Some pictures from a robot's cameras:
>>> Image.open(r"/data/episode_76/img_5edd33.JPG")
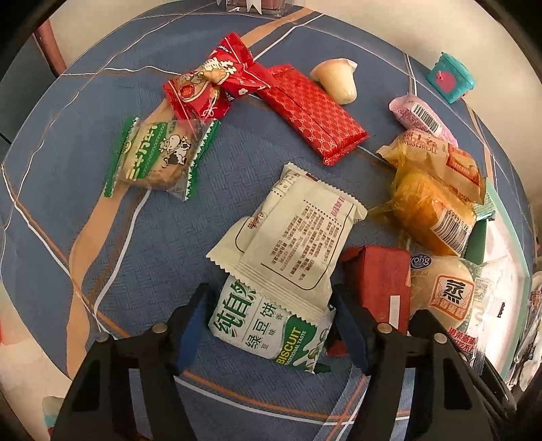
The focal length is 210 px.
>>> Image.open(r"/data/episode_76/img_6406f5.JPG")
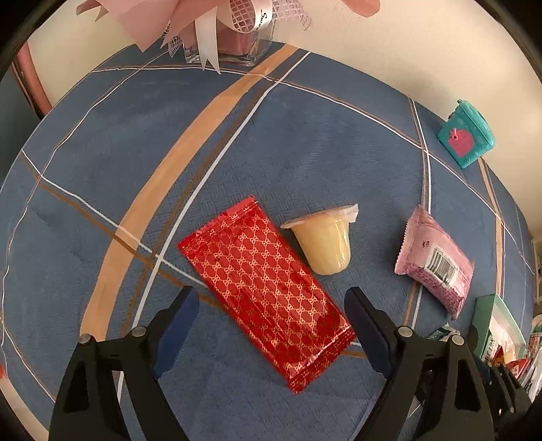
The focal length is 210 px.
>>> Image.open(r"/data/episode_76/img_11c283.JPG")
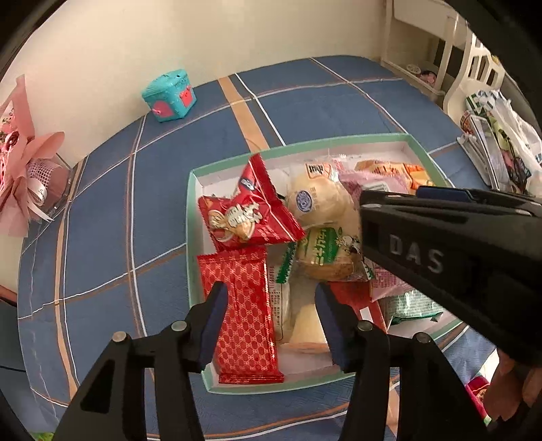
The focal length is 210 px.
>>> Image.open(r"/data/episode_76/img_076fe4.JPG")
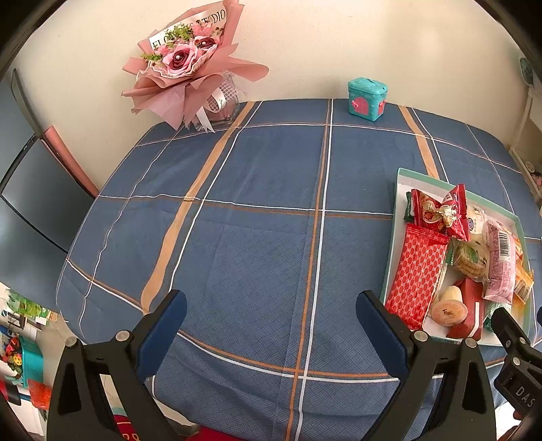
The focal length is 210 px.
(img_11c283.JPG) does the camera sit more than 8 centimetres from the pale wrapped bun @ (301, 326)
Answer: yes
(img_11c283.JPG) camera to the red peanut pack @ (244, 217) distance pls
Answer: Roughly 14.6 centimetres.
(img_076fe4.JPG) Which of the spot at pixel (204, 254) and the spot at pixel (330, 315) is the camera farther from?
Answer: The spot at pixel (204, 254) lies farther out.
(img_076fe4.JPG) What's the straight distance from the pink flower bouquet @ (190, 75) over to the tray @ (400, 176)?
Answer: Close to 42.2 centimetres.
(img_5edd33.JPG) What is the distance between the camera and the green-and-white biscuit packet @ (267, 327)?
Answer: Close to 9.6 centimetres.
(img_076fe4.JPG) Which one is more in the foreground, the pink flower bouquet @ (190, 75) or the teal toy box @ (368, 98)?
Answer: The pink flower bouquet, it seems.
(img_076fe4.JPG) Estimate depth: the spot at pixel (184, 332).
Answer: Roughly 23.0 centimetres from the viewpoint.
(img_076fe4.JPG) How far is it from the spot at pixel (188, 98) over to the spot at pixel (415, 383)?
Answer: Best guess: 50.8 centimetres.
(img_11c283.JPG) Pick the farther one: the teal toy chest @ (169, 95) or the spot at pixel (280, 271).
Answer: Probably the teal toy chest @ (169, 95).
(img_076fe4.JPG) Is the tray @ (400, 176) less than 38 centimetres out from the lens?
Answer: yes
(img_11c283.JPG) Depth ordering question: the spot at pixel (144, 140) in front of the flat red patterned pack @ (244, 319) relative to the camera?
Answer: no
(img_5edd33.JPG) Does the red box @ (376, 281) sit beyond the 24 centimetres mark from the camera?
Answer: no
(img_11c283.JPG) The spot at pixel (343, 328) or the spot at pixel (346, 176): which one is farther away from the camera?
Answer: It would be the spot at pixel (346, 176).
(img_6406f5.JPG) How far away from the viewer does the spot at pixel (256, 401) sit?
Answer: Somewhere near 10.3 centimetres.
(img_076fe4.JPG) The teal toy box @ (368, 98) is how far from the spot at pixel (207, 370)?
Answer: About 55.3 centimetres, straight-line.
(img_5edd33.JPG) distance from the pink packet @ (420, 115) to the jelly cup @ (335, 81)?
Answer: About 9.4 centimetres.
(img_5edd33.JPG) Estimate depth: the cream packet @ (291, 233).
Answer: Close to 10.4 centimetres.
